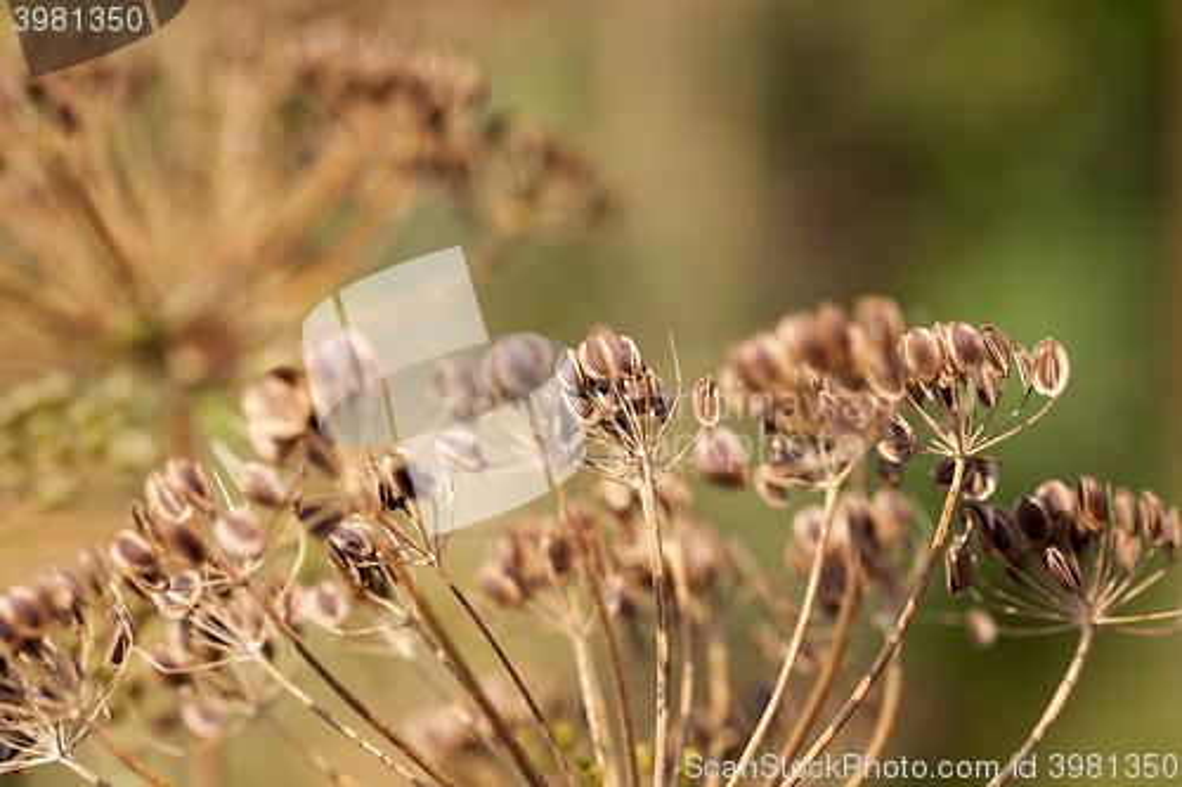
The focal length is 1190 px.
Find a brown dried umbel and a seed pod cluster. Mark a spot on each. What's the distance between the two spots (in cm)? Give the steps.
Brown dried umbel: pixel (819, 391), depth ~ 10.0 cm
Seed pod cluster: pixel (618, 393), depth ~ 10.1 cm
Offset across the image ~ 1.7 cm
Depth offset = 10.1 - 10.0 = 0.1 cm
Straight-line distance = sqrt(offset across the image**2 + depth offset**2) = sqrt(1.7**2 + 0.1**2) = 1.7 cm
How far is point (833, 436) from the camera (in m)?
0.103
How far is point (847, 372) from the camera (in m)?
0.099
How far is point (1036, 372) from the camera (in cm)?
10.3
